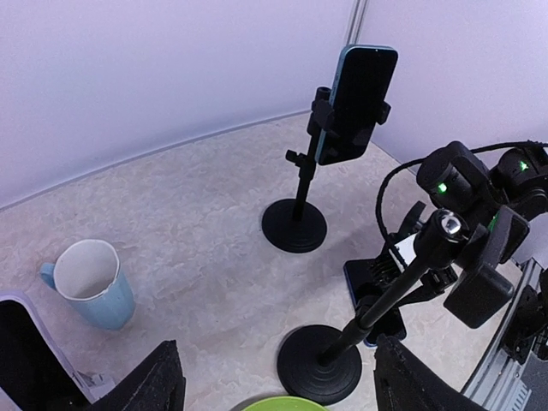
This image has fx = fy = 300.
Which half of the photo, left or right, would you crop off to get rid of the phone near (366, 68)? Answer: right
Picture this frame reflected across its vertical center line. On which side of the mug near (86, 274), right or left, does the phone near (366, 68) land? Answer: left
Ranking the objects by how close they appear to the image's bottom edge, closest first, does the phone near (366, 68) rank above the mug near (86, 274)? Answer: no
If you pull the mug near (86, 274) toward the centre of the photo, on which side of it are you, right or left? Answer: right
